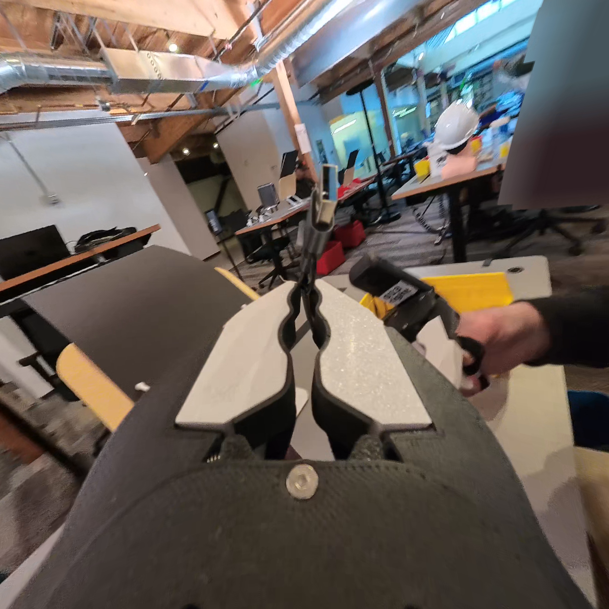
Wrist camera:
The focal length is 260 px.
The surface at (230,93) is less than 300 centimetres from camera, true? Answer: No
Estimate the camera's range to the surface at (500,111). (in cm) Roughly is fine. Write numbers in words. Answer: Three hundred nineteen centimetres
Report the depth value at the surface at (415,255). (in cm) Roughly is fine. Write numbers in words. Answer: Two hundred seventy-six centimetres
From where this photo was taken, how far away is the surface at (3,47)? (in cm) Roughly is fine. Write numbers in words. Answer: Two hundred seventy-two centimetres
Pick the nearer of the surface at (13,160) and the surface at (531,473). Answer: The surface at (531,473)
